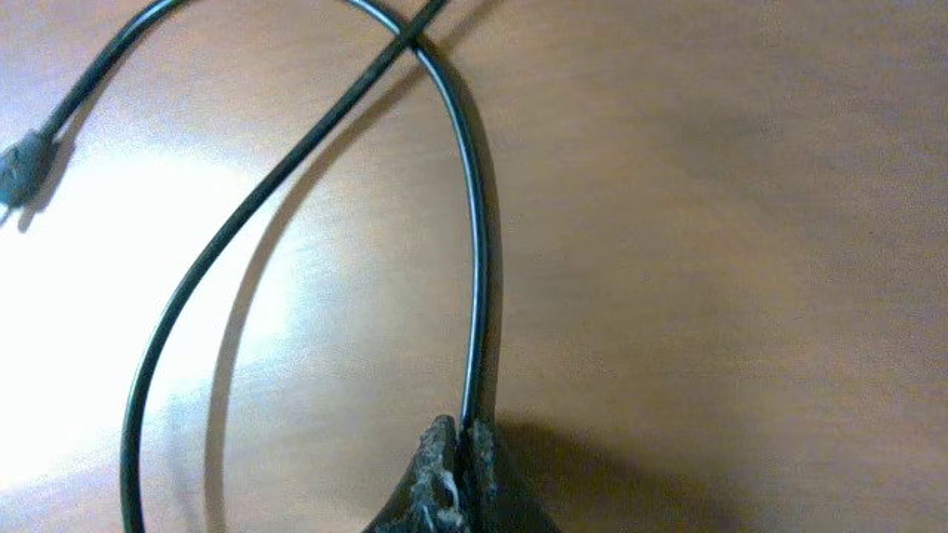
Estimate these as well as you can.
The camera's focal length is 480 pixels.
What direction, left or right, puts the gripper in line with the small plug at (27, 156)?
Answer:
Left
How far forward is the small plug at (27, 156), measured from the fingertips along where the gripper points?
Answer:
~6.5 cm
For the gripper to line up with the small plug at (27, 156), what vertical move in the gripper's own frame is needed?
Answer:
4.3 cm up
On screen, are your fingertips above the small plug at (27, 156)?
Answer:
No
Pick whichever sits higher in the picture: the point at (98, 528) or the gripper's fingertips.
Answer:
The gripper's fingertips
